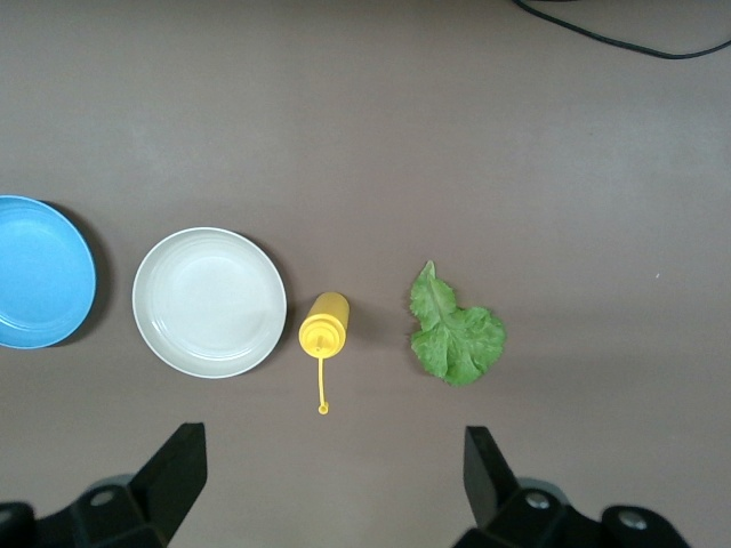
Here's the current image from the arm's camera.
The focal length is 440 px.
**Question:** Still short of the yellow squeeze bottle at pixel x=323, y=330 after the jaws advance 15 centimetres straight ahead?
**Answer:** Yes

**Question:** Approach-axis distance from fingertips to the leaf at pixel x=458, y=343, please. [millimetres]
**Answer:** 413

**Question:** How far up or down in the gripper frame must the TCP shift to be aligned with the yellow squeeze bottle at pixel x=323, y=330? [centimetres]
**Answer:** down 2.7

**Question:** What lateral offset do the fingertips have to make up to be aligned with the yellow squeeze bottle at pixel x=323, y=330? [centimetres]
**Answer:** left 3.1

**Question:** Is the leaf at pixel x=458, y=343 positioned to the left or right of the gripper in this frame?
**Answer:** right

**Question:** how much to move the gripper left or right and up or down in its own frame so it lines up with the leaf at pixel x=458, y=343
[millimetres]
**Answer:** right 134 and down 77

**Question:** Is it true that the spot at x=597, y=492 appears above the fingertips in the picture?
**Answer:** No

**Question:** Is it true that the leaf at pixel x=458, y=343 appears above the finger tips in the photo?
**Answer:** Yes

